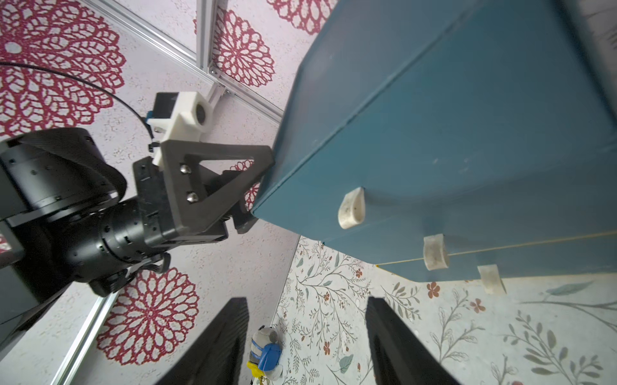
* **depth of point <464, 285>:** 22.9 centimeters.
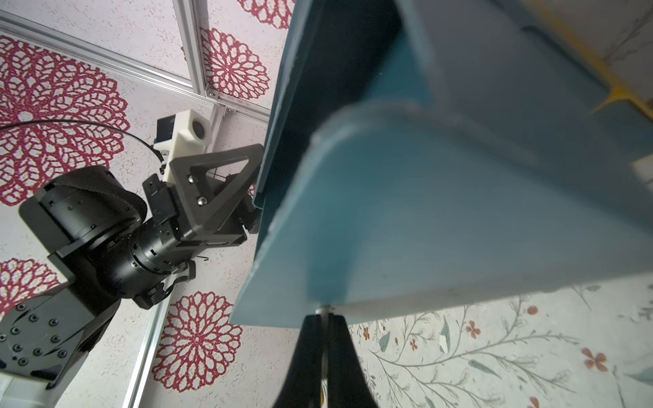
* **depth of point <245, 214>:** 24.9 centimeters.
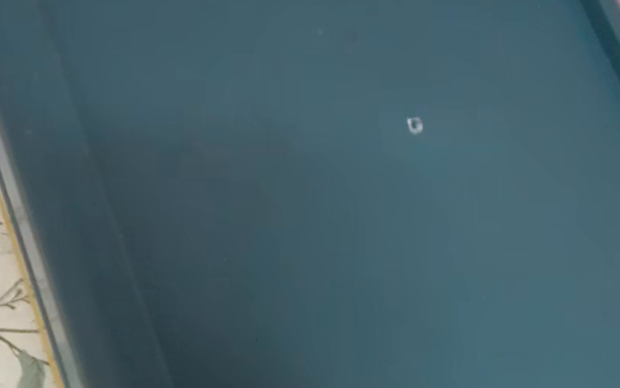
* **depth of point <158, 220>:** 10.0 centimeters.
